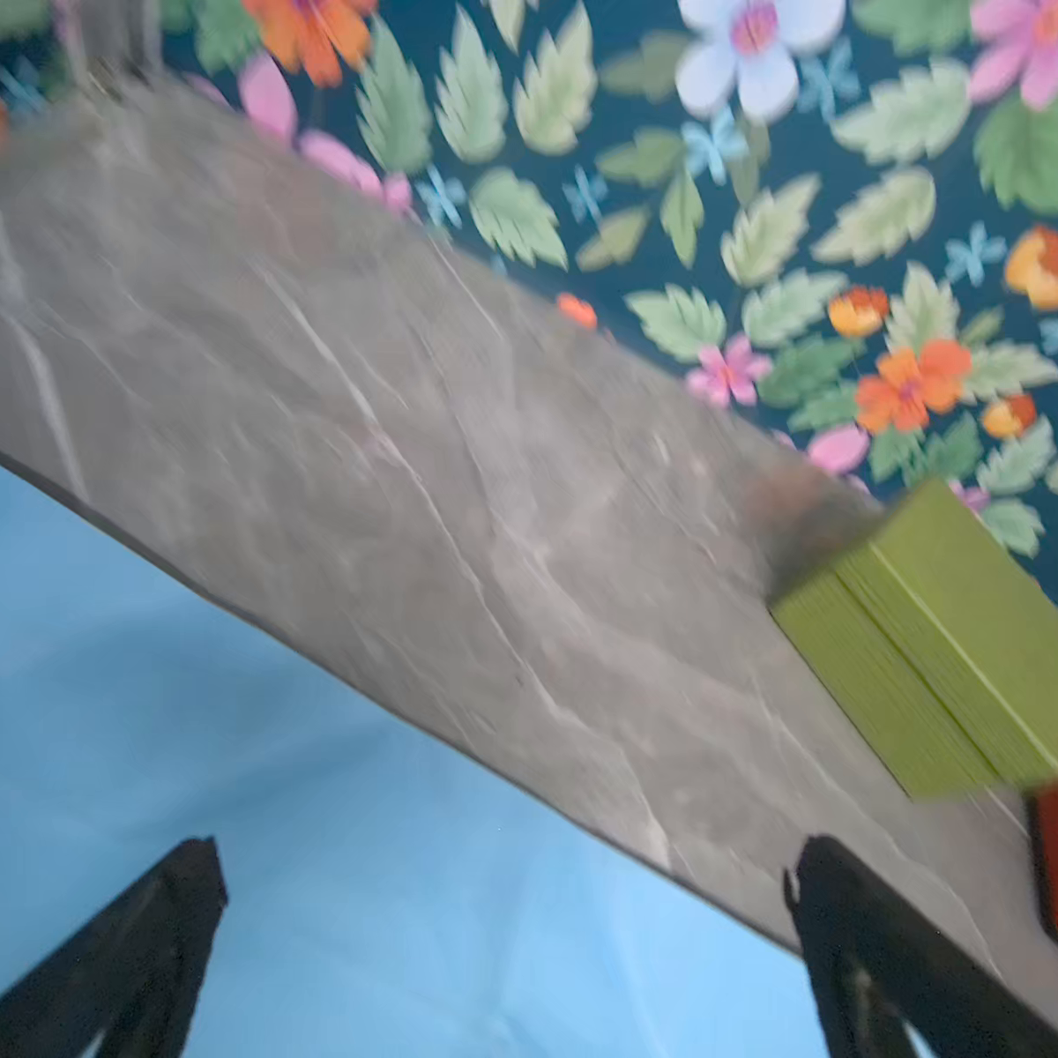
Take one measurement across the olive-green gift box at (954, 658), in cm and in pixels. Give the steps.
True span ≈ 14.1 cm
Edges: (862, 733), (1040, 591)
Apparent span = sqrt((1040 - 862)^2 + (733 - 591)^2) = 228 px
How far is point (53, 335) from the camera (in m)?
0.26
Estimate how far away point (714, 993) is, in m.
0.23
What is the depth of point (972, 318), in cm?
42.4
